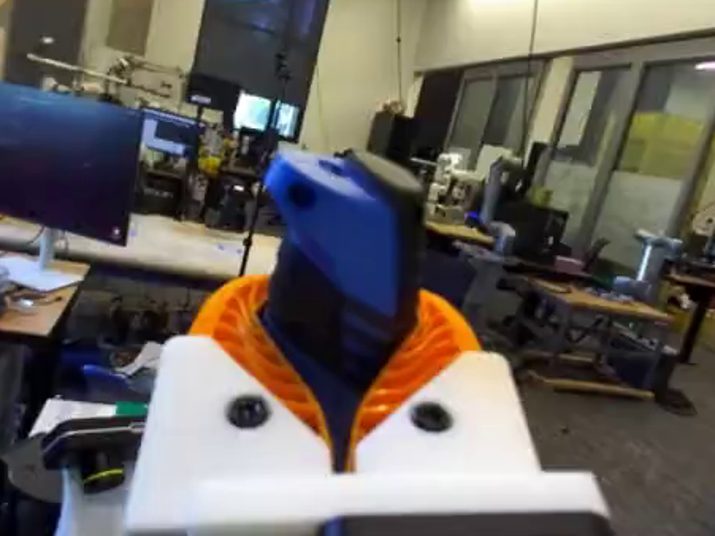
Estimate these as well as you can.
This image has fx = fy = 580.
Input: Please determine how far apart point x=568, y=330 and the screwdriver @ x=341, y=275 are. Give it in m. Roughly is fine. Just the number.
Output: 4.9
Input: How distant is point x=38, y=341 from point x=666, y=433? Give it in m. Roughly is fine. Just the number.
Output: 4.1
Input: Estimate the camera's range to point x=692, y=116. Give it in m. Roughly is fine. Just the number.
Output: 5.6
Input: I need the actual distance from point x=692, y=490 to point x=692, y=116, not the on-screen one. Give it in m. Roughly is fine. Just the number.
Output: 3.7
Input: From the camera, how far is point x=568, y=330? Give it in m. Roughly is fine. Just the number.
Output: 4.7
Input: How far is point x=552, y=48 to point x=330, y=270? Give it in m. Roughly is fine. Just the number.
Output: 6.7
